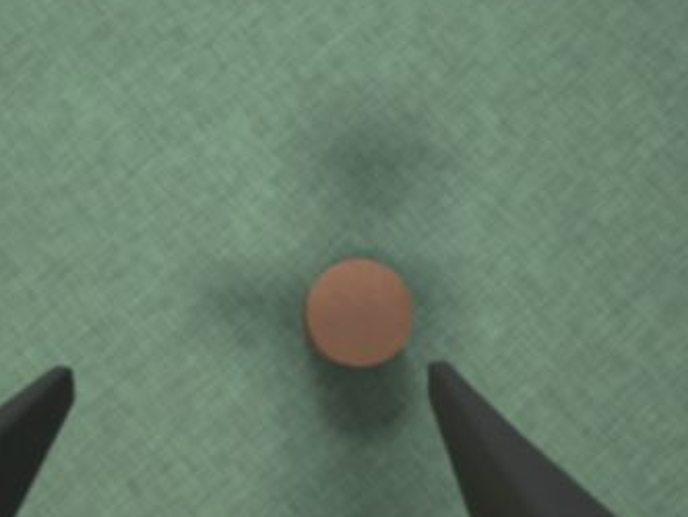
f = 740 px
**Question:** lateral offset of the cylinder from the end effector's fingertips. Give it in cm. Answer in a sentence.
**Answer:** My estimate is 3.9cm right.

**Question:** Is the closest approach of the TCP's axis to the surface at (265, 164) within 1cm? Yes or no?
**Answer:** no

**Question:** find the forward offset of the cylinder from the fingertips along the approach axis
Give it in cm. Tell me briefly.
**Answer:** The cylinder: 14.4cm.

**Question:** Looking at this photo, what's the depth of the surface at (265, 164), in cm? Tell me briefly.
**Answer:** Somewhere near 38.3cm.

